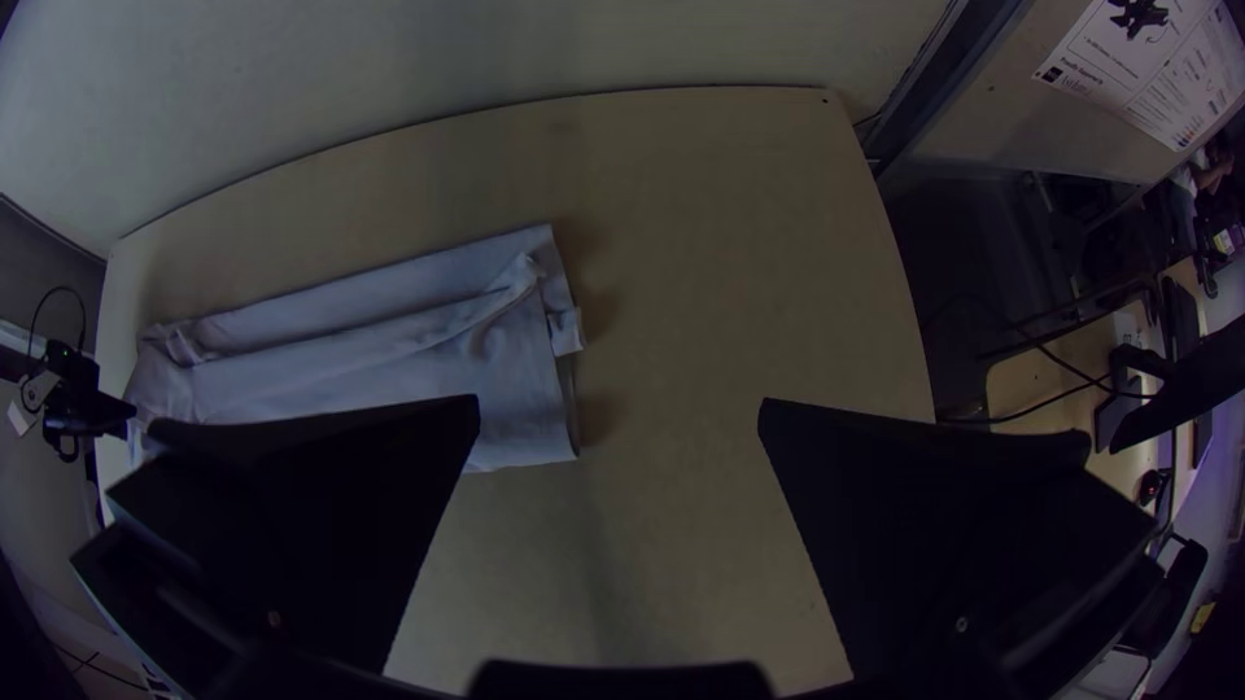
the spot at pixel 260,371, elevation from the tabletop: 1.5 centimetres
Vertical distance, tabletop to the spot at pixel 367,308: 0.0 centimetres
